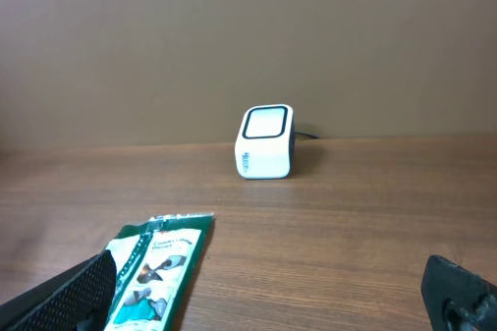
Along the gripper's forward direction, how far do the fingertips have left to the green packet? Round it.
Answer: About 9 in.
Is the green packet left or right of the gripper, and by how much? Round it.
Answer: 5 in left.
